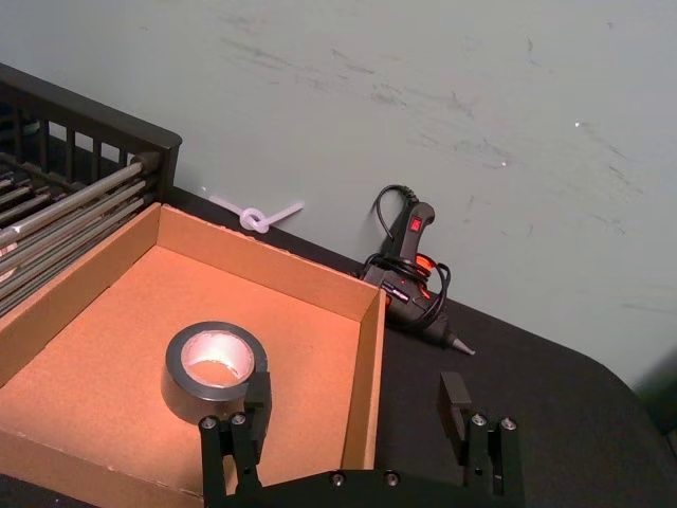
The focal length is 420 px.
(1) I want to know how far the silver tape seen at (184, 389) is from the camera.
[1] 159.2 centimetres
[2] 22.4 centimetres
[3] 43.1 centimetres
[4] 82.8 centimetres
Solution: [2]
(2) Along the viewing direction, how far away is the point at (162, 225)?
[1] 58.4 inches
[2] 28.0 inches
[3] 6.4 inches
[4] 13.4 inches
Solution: [4]
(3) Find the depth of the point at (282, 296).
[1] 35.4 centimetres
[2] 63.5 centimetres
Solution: [1]
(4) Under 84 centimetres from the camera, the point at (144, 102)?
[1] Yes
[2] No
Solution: [1]
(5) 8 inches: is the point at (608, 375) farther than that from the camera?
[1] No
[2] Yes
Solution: [2]
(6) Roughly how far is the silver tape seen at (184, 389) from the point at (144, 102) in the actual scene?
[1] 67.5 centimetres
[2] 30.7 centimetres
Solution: [2]
